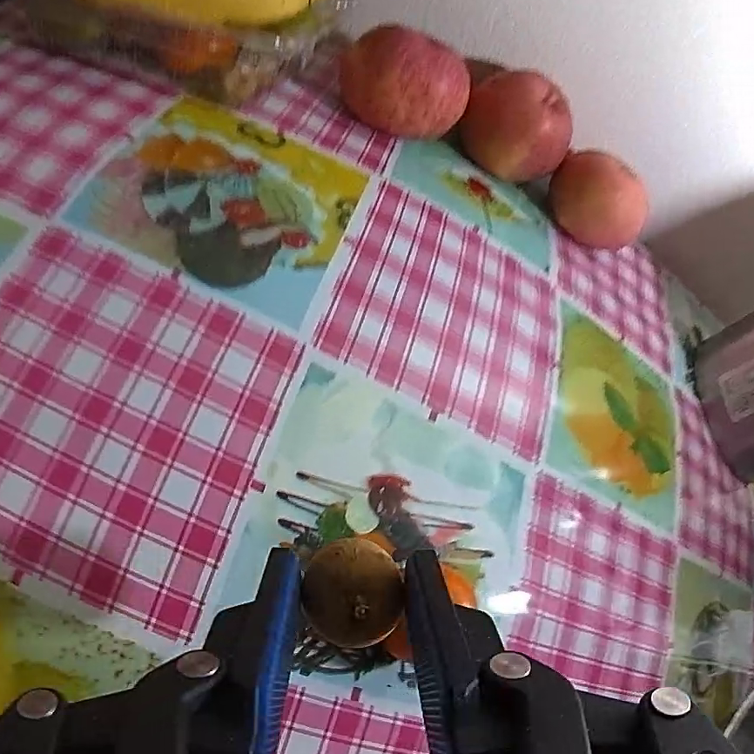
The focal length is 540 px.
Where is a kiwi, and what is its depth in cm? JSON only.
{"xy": [353, 585], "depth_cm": 11.5}
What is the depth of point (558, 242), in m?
0.325
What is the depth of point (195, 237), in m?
0.210
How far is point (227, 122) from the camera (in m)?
0.245
